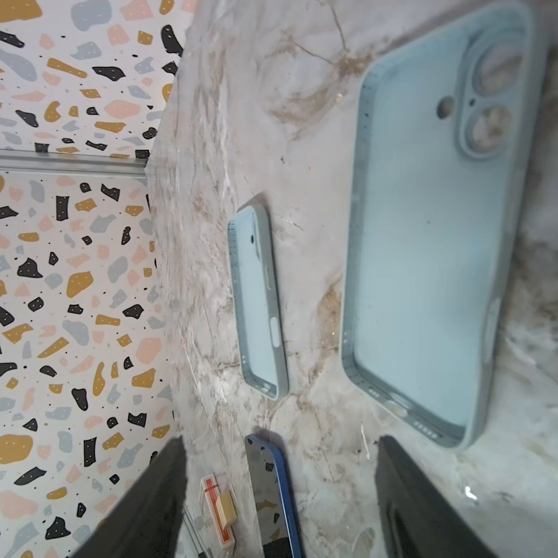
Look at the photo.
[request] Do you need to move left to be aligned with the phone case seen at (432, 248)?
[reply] Nope.
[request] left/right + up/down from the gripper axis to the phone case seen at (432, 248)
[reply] 0.063 metres to the right and 0.037 metres up.
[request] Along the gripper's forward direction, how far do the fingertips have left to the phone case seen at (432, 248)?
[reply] 0.062 metres.
